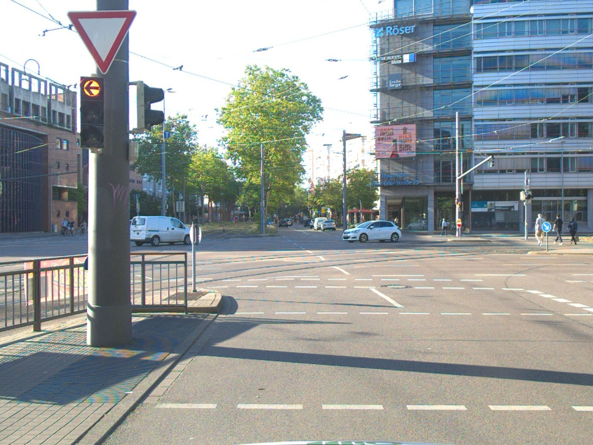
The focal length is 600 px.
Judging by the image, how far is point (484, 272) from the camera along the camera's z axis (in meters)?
17.4

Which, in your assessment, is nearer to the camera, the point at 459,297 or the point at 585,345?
the point at 585,345

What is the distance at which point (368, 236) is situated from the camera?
135 ft

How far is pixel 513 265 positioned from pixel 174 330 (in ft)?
46.7

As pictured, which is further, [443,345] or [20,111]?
[20,111]

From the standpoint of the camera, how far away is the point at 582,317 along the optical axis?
9634 millimetres

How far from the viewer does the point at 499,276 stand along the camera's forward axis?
16.3m

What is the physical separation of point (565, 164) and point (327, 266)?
4930cm

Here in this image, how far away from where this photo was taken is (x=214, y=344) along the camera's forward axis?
24.9 ft

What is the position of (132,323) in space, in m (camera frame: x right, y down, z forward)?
(-2.43, 1.42, 8.99)

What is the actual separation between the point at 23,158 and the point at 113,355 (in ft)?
244

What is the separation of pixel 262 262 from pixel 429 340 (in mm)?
14789

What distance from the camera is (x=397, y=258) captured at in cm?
2399

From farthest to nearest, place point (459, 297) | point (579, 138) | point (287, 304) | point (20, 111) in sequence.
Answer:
1. point (20, 111)
2. point (579, 138)
3. point (459, 297)
4. point (287, 304)

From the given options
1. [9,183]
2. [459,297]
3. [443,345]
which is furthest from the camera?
[9,183]

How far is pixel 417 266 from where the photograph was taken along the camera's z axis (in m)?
19.7

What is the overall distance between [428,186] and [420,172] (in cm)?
165

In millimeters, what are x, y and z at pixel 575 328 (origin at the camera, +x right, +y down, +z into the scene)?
(4096, 1479, 8630)

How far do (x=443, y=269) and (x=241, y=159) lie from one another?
50551 millimetres

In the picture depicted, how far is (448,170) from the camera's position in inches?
2379

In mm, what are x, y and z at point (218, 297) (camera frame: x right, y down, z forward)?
(-1462, 1343, 11247)

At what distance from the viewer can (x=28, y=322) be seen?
9758 mm

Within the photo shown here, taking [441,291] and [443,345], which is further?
[441,291]
